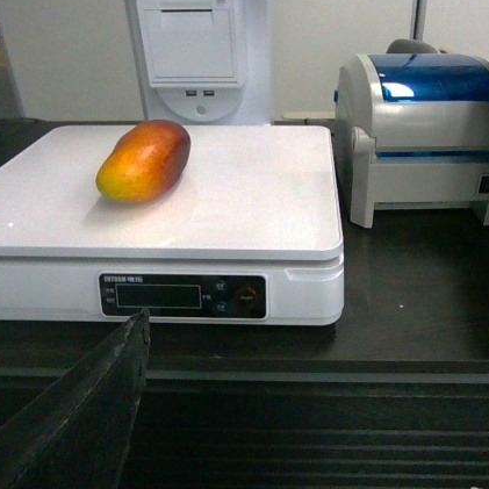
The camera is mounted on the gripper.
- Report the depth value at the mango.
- 15.6 inches.
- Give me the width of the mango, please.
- 2.4 inches.
